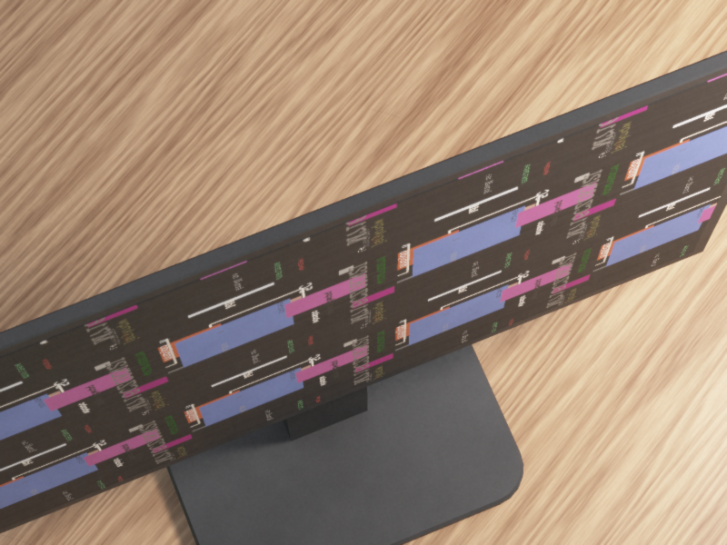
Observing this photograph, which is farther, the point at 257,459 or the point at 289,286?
the point at 257,459

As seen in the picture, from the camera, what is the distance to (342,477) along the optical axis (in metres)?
1.21

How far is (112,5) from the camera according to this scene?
4.368 feet

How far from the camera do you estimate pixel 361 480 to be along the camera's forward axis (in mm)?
1209

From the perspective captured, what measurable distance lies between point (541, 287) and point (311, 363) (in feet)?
0.48

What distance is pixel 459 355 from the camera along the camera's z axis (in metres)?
1.24

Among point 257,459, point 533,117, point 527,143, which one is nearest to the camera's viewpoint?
point 527,143

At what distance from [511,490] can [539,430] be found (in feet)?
0.16

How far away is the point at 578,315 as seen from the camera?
49.36 inches

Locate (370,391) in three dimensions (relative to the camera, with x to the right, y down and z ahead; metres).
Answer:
(0.005, 0.080, 1.228)

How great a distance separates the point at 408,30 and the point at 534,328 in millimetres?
240

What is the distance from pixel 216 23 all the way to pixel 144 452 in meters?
0.39

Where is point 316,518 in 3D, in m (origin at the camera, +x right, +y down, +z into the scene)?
(-0.031, 0.161, 1.201)

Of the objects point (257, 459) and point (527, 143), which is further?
point (257, 459)

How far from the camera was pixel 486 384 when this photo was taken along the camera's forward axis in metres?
1.23

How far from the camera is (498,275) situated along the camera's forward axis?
101.6 cm

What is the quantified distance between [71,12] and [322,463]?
383mm

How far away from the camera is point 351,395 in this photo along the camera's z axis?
3.839 ft

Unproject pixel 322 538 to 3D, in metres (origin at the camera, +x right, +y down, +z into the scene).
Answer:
(-0.027, 0.173, 1.197)

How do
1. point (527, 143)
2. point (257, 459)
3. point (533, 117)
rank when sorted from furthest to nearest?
point (533, 117), point (257, 459), point (527, 143)

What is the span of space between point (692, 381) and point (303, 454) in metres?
0.27

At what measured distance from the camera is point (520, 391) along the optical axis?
1237 millimetres

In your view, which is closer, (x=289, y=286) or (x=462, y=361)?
(x=289, y=286)
